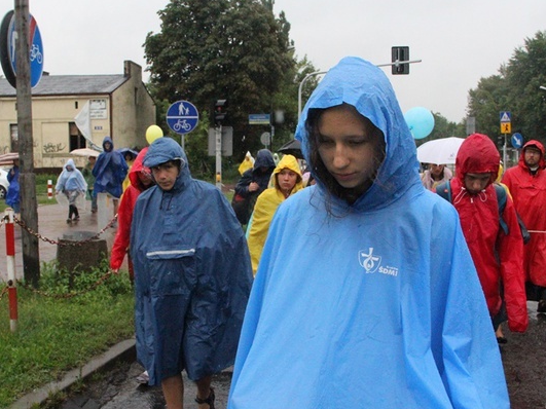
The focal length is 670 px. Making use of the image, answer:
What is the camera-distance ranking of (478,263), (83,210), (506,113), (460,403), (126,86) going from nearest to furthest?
1. (460,403)
2. (478,263)
3. (83,210)
4. (506,113)
5. (126,86)

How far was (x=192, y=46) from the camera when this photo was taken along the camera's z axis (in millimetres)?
47490

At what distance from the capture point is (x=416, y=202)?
6.27 ft

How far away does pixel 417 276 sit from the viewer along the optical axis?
5.99 feet

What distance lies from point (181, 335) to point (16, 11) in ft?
13.6

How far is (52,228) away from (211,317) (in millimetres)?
13201

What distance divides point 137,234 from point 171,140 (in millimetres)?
651

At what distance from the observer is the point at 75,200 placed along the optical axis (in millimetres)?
17954

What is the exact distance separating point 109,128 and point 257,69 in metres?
11.1

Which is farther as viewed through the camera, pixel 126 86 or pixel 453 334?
pixel 126 86

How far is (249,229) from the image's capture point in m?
6.16

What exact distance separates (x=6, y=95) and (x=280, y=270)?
43931 millimetres

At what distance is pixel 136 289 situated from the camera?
14.0 ft

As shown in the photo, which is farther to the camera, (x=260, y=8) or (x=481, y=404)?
(x=260, y=8)

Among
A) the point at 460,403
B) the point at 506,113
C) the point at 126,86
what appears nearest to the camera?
the point at 460,403

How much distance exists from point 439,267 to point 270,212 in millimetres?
4210

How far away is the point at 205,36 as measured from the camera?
157 feet

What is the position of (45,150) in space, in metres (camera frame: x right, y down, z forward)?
(-14.15, -3.36, 41.37)

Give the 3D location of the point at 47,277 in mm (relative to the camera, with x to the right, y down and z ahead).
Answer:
(-2519, 822, 7414)

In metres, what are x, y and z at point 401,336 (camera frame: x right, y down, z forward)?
(0.33, 0.34, 1.73)

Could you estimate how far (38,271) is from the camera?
7.05 metres

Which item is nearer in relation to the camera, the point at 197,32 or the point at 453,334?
the point at 453,334

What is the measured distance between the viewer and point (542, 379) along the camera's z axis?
18.4 ft
